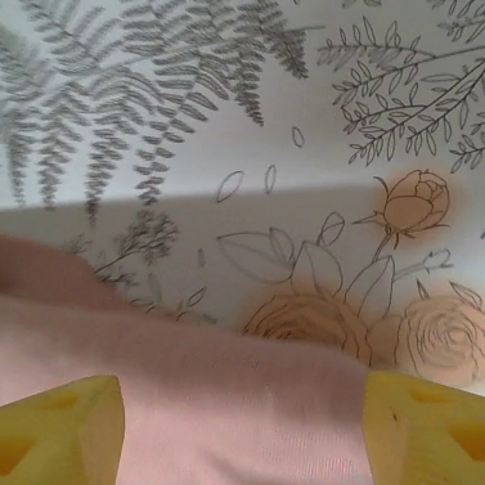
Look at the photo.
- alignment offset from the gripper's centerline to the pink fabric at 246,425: 1 mm to the right, then 31 mm down
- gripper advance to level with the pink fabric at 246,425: 21 mm
